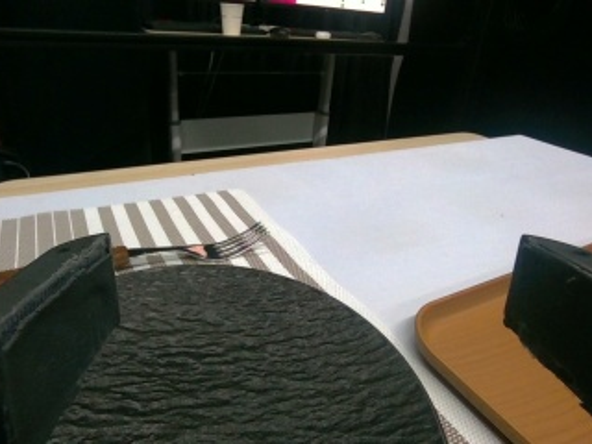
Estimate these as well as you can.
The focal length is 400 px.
Of the striped placemat seen at (23, 234) and the paper cup seen at (232, 17), the shallower in depth is the striped placemat.
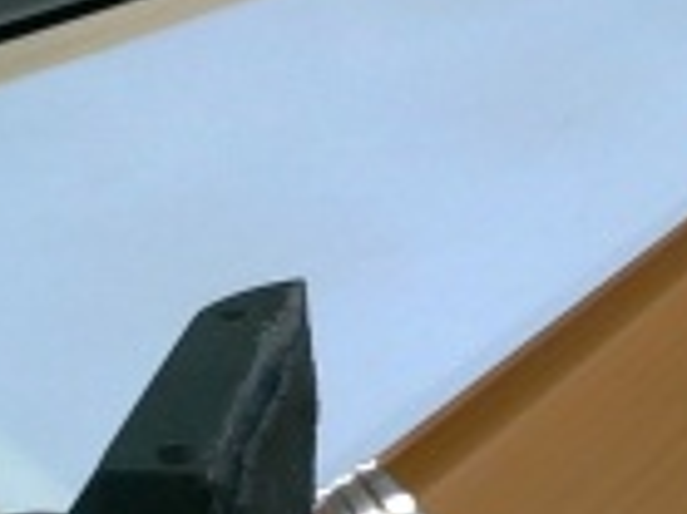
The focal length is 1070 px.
Of the spot at pixel (575, 447) and the spot at pixel (363, 274), the shallower in depth is the spot at pixel (575, 447).
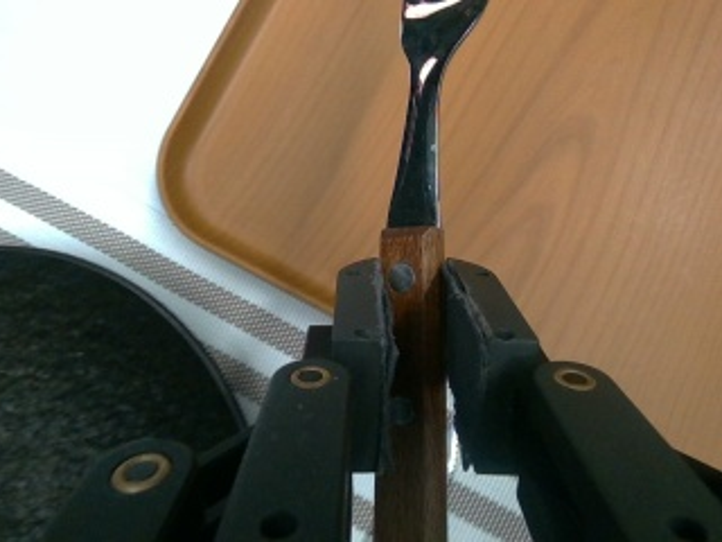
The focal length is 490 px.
Of the black plate seen at (28, 373) and the wooden handle seen at (411, 281), the shallower in depth is the wooden handle.
